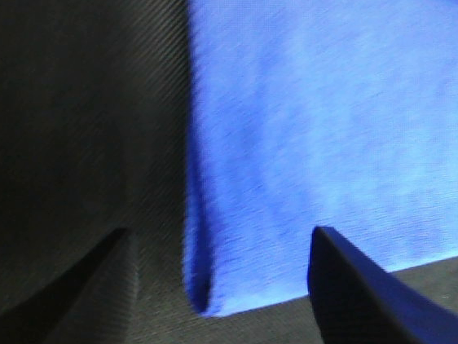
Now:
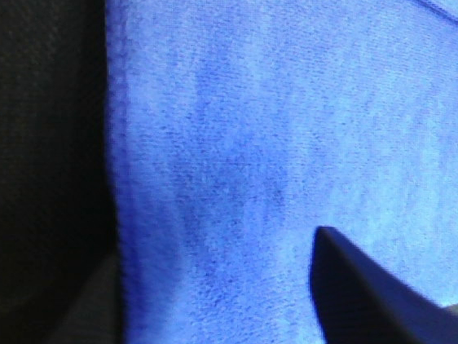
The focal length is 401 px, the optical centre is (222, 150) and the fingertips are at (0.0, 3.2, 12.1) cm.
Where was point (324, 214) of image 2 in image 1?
[364, 170]
